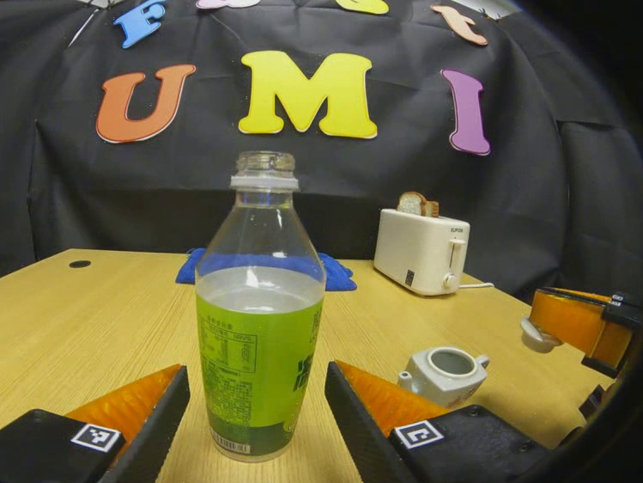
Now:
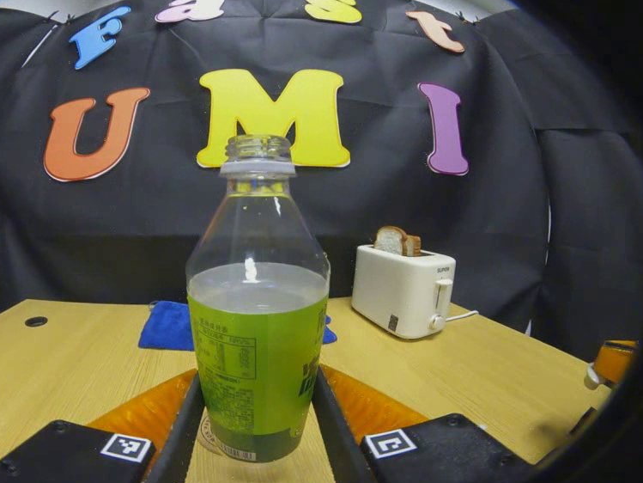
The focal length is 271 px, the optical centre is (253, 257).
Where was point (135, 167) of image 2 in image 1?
[182, 131]
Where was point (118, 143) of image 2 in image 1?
[167, 111]
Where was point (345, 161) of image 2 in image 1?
[372, 133]
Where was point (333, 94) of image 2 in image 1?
[362, 75]
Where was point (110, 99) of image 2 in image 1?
[159, 73]
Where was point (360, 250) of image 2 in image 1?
[384, 212]
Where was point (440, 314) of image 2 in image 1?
[454, 274]
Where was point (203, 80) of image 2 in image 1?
[244, 59]
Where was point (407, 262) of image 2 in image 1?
[424, 221]
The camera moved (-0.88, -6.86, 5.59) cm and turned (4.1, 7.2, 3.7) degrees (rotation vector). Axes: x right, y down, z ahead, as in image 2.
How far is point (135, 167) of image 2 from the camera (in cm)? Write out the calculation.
Same point in image 1: (182, 131)
Lens distortion: too large to triangulate
Depth: about 51.0 cm
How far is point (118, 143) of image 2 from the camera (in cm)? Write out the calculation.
Same point in image 1: (167, 111)
Lens distortion: too large to triangulate
Depth: about 50.2 cm
